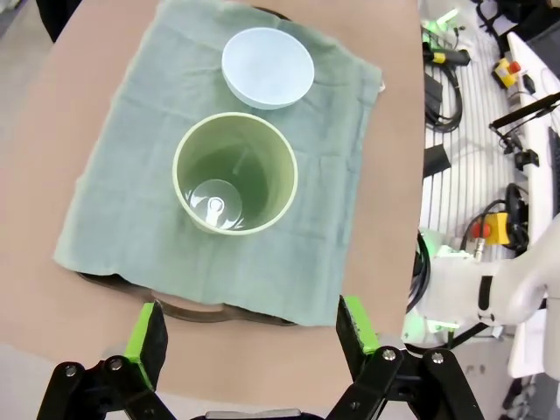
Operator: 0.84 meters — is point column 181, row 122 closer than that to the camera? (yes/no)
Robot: Yes
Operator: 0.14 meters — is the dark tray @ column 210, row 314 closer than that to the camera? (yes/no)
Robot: No
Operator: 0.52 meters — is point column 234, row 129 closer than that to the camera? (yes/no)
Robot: Yes
